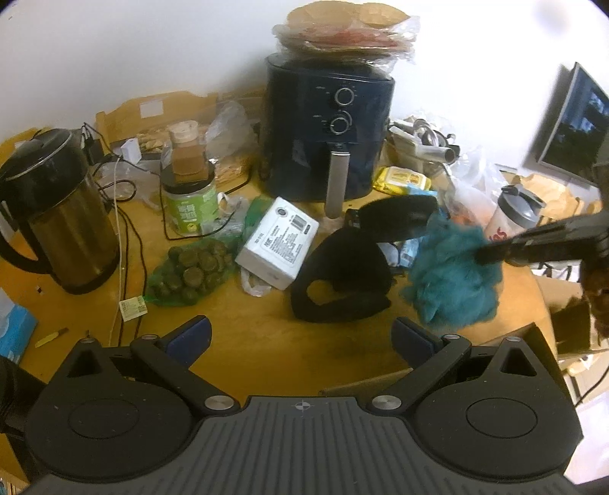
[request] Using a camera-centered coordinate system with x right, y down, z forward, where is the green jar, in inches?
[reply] (-7.0, -3.1, 16.7)
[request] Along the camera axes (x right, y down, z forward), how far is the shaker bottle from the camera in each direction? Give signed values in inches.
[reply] (14.3, -3.0, 14.4)
